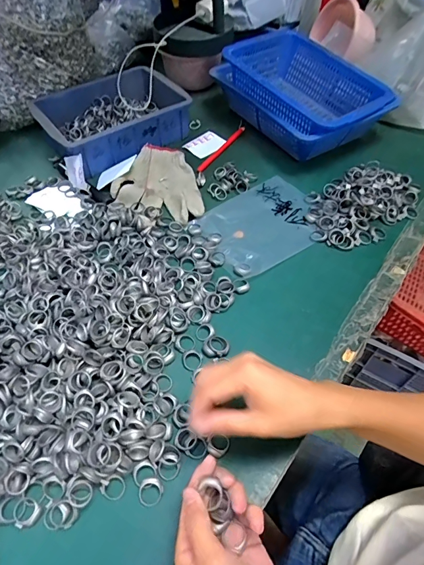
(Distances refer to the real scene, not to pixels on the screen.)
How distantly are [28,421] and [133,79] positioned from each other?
69.4 cm

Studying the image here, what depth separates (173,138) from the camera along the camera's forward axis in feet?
2.304

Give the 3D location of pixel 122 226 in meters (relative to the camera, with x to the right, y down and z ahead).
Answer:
(-0.132, -0.083, 0.545)

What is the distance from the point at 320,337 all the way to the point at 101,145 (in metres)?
0.461

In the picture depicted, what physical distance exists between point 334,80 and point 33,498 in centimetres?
82.0

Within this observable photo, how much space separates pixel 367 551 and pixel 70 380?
13.63 inches

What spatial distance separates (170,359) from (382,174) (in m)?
0.451

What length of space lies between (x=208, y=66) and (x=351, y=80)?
0.980 ft

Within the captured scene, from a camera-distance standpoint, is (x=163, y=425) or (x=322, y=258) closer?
(x=163, y=425)

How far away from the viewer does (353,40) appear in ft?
2.803

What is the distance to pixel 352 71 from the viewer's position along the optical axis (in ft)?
2.290

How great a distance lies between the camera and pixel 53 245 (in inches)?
20.35

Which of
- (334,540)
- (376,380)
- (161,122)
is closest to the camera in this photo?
(334,540)

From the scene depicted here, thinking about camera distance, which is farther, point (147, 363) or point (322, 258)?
point (322, 258)

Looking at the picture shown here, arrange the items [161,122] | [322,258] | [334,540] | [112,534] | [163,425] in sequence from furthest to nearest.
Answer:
[161,122]
[322,258]
[334,540]
[163,425]
[112,534]

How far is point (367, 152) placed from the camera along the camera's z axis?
2.318 feet

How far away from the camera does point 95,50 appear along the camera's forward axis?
2.962 feet

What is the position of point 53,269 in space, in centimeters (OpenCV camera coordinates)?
(-21.0, -1.8, 49.1)

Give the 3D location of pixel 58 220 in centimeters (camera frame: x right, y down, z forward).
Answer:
(-23.1, -9.2, 55.8)

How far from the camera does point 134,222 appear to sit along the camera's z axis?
0.547 metres

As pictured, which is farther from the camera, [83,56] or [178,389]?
[83,56]

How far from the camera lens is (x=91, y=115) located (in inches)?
28.17

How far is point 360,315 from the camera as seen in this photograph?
46.4 centimetres
